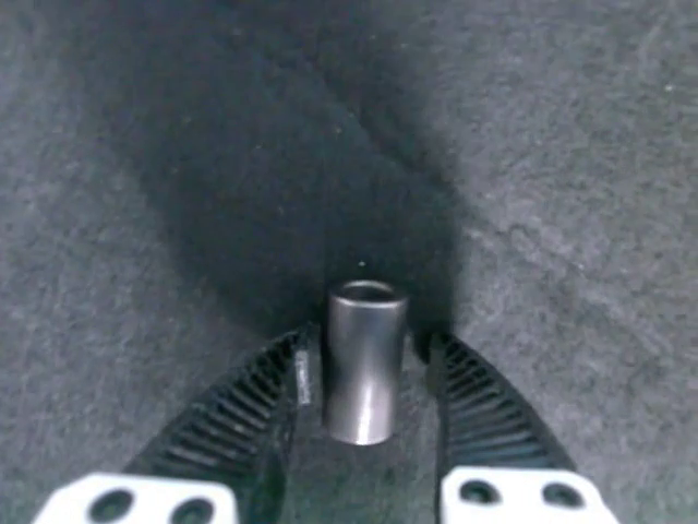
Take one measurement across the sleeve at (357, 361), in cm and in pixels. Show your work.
True size: about 1.8 cm
Endpoints: (326, 358), (400, 366)
Apparent size = sqrt((400 - 326)^2 + (366 - 358)^2) = 74 px
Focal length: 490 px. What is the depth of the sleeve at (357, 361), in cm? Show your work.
Depth = focal length * true size / apparent size = 490 * 1.8 / 74 = 11.9 cm
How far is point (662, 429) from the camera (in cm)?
13.5
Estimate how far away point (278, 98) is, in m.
0.120
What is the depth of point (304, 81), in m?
0.118
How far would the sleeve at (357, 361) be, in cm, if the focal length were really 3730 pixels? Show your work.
Depth = focal length * true size / apparent size = 3730 * 1.8 / 74 = 90.7 cm
